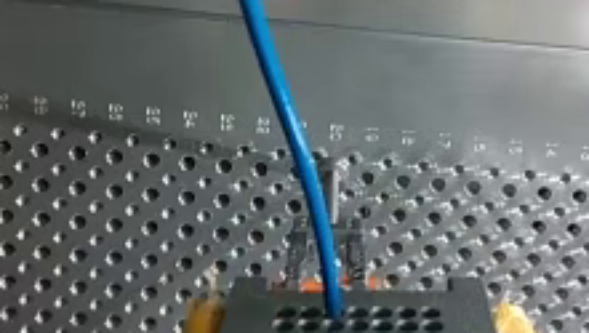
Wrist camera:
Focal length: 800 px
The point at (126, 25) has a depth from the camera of 43 centimeters.
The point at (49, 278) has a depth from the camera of 47 centimeters.
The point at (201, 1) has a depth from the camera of 43 centimeters.
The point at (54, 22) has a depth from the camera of 43 centimeters.
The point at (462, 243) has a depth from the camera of 45 centimeters.
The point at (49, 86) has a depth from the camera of 44 centimeters.
